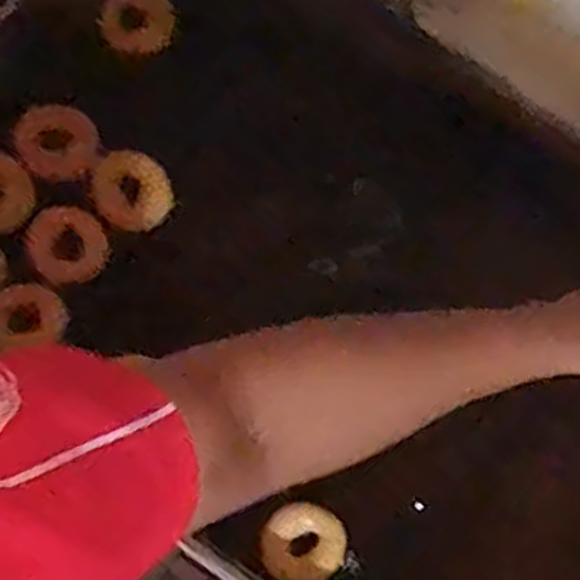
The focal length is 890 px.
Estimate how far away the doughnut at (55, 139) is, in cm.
80.4
